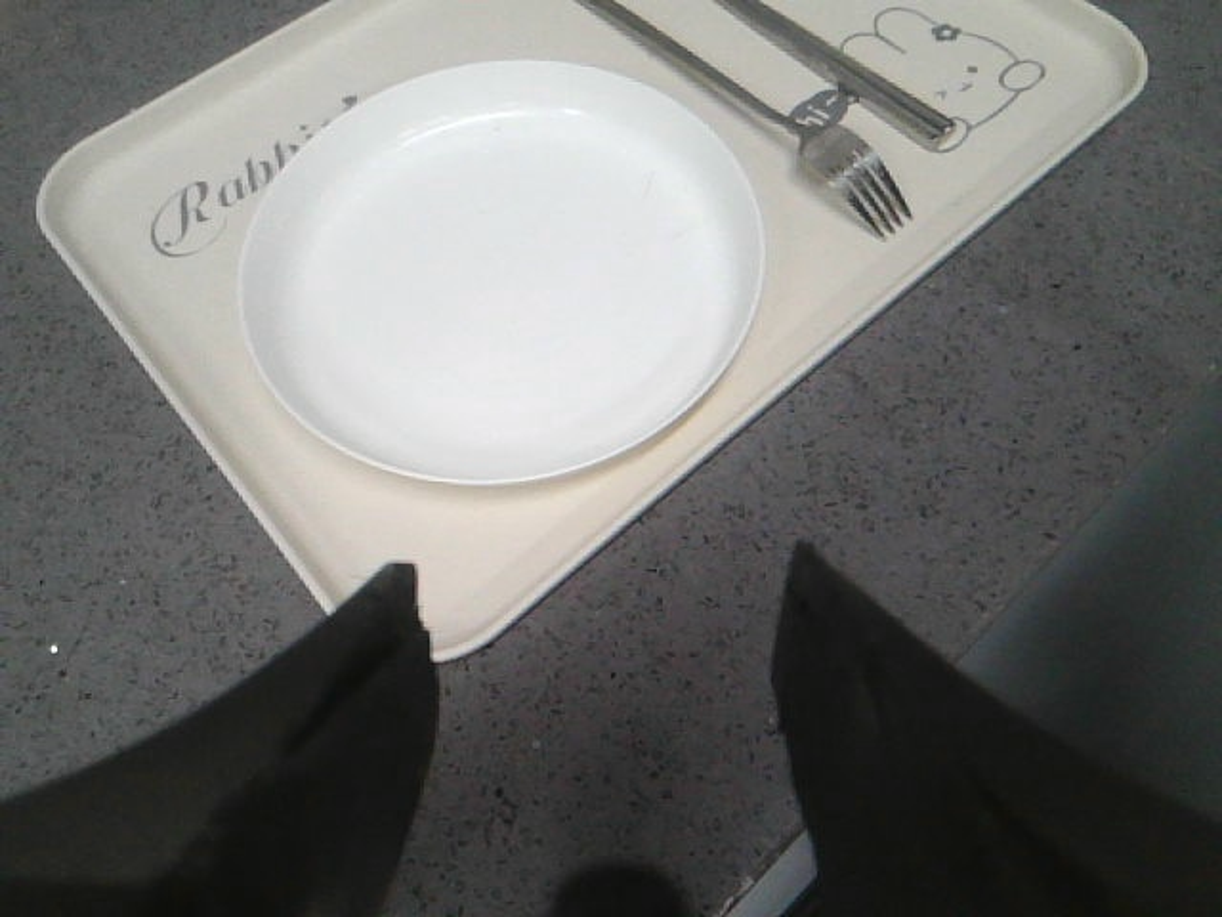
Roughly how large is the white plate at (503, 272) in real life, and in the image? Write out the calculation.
Real size ≈ 18.4 cm
Edge pixels: (239, 272), (762, 272)
Size in the image = 762 − 239 = 523 px
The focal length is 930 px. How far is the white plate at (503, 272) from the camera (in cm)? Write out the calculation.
Depth = focal length × real size / size in the image = 930 × 18.4 / 523 = 32.7 cm
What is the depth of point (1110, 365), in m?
0.32
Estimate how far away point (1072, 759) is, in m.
0.07
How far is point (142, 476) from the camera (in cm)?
31.7
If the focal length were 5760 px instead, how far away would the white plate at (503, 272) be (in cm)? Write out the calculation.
Depth = focal length × real size / size in the image = 5760 × 18.4 / 523 = 202.6 cm
